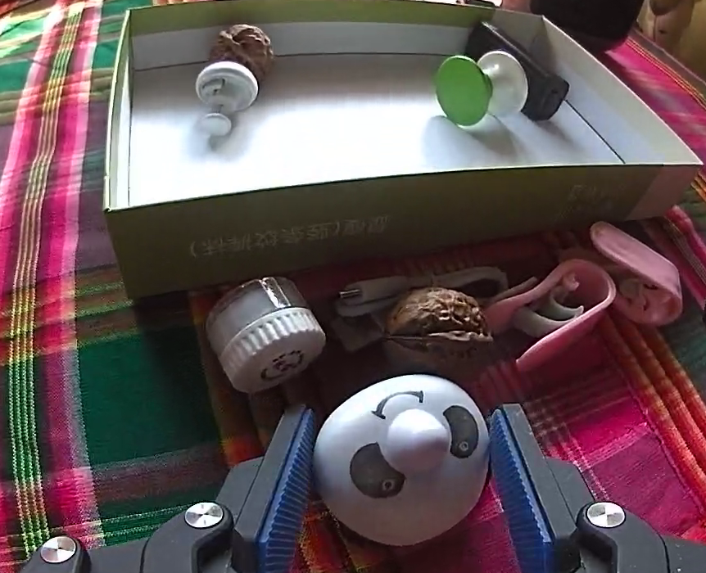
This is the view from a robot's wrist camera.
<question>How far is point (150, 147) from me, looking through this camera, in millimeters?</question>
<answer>184 mm.</answer>
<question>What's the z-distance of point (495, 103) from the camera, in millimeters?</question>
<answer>214 mm.</answer>
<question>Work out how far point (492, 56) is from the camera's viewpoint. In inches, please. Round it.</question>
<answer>9 in.</answer>
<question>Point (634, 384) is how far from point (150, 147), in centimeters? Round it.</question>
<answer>20 cm.</answer>
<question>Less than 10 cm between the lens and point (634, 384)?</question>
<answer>Nope.</answer>
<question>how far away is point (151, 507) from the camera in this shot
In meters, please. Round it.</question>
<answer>0.11 m.</answer>
